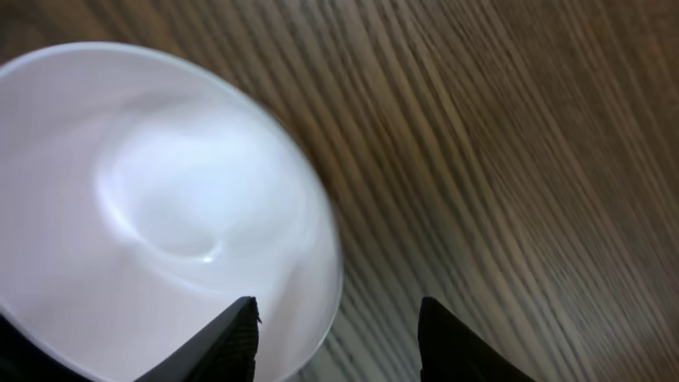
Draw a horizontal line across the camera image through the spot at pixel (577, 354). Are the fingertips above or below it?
Above.
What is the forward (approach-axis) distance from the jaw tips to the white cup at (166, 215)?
2.3 in.
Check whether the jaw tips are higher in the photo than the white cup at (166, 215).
No.
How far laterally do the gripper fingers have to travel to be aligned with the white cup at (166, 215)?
Left by 2.9 in.
